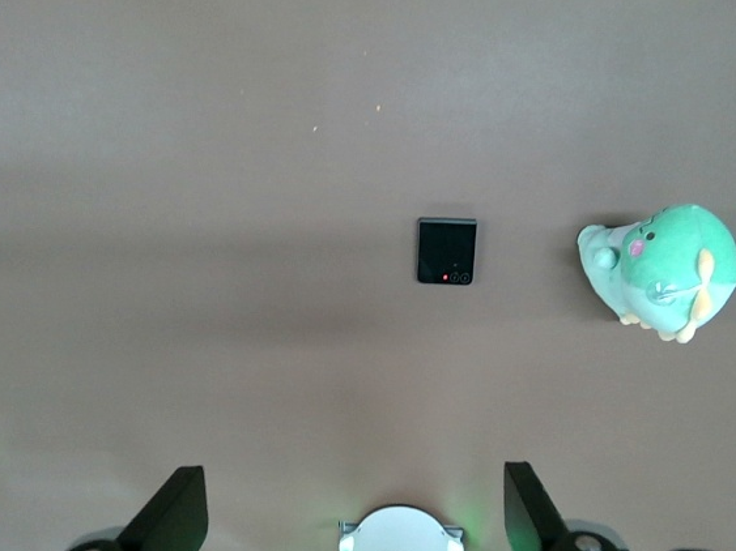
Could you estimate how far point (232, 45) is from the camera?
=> 615 mm.
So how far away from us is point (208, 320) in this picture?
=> Around 706 mm.
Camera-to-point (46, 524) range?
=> I'd estimate 825 mm.
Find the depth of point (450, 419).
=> Somewhere near 703 mm.
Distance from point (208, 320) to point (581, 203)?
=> The distance is about 513 mm.
